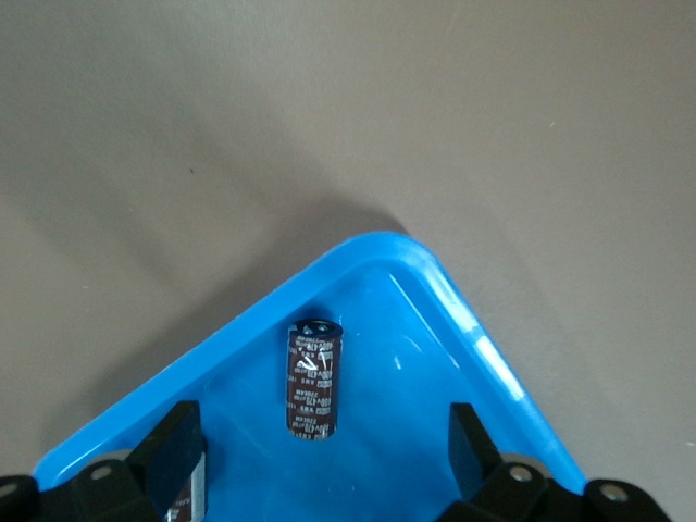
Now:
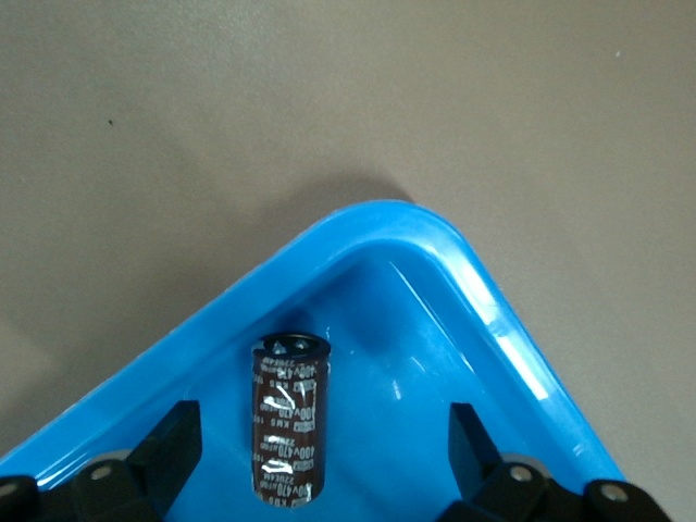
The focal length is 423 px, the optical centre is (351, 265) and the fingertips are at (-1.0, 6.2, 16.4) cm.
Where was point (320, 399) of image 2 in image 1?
[335, 366]
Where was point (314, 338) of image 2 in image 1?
[332, 324]
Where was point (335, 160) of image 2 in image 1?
[348, 196]
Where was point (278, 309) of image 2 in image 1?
[306, 304]
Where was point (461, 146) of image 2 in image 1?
[438, 188]
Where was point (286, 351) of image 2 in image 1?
[312, 332]
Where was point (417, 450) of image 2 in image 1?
[408, 408]
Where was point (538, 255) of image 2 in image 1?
[494, 265]
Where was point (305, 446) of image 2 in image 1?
[324, 397]
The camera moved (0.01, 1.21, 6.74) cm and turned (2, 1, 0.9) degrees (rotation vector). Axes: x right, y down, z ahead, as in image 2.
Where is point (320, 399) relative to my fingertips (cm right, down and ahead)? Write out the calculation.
In image 1: (335, 366)
Lens distortion: small
Corrected for the turn = (335, 366) rotated by (-2, -1, -0.9) degrees = (329, 382)
Parallax in y = 382 - 399 = -17 px
Pixels from centre = 382 - 265 = 117 px
Depth = (focal length * move down - pixels from centre * move ahead) / parallax = (423 * 1.21 - 117 * 6.74) / (-17) = (511.83 - 788.58) / (-17) = -276.75 / (-17) = 16.3 cm
Right of the camera = (x - centre x) * depth / focal length = (320 - 351) * 16.3 / 423 = -1.2 cm
Down from the camera = (y - centre y) * depth / focal length = (399 - 265) * 16.3 / 423 = 5.2 cm
From the fingertips = (right, down, depth) - fingertips = (-1.2, 5.2, 16.3) - (-1.0, 6.2, 16.4) = (-0.2, -1.0, -0.1) cm
Between the fingers? maybe
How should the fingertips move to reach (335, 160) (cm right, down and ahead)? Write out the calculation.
In image 1: (348, 196)
Lens distortion: small
Corrected for the turn = (348, 196) rotated by (-2, -1, -0.9) degrees = (340, 211)
Parallax in y = 211 - 160 = 51 px
Pixels from centre = 211 - 265 = -54 px
Depth = (focal length * move down - pixels from centre * move ahead) / parallax = (423 * 1.21 - (-54) * 6.74) / 51 = (511.83 - (-363.96)) / 51 = 875.79 / 51 = 17.2 cm
Right of the camera = (x - centre x) * depth / focal length = (335 - 351) * 17.2 / 423 = -0.7 cm
Down from the camera = (y - centre y) * depth / focal length = (160 - 265) * 17.2 / 423 = -4.3 cm
From the fingertips = (right, down, depth) - fingertips = (-0.7, -4.3, 17.2) - (-1.0, 6.2, 16.4) = (0.3, -10.5, 0.8) cm
Between the fingers? no
